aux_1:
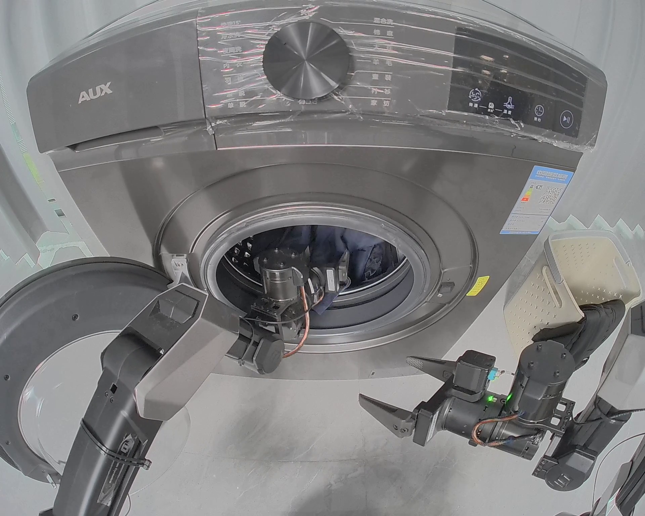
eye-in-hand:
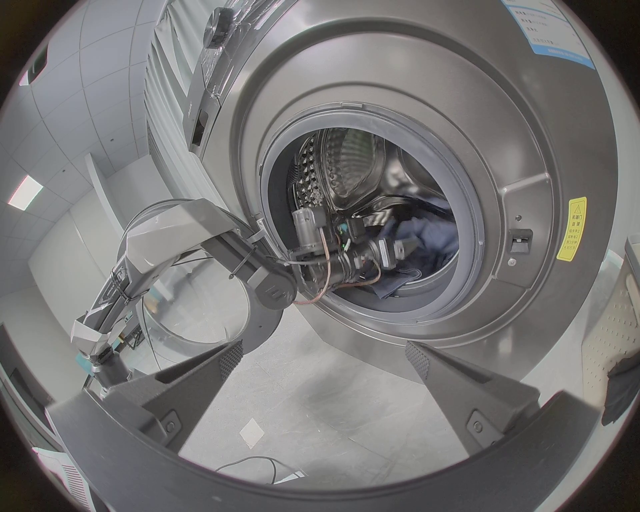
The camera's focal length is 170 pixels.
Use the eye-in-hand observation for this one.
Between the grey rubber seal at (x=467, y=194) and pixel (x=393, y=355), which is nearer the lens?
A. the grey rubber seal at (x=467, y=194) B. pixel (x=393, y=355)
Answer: A. the grey rubber seal at (x=467, y=194)
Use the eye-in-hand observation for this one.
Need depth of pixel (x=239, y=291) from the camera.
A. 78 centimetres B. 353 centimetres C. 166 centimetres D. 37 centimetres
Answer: D. 37 centimetres
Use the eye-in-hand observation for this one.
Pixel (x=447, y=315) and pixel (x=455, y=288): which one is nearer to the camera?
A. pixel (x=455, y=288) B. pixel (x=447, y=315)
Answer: A. pixel (x=455, y=288)
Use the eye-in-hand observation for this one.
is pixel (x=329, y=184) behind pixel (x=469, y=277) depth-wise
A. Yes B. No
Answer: A. Yes
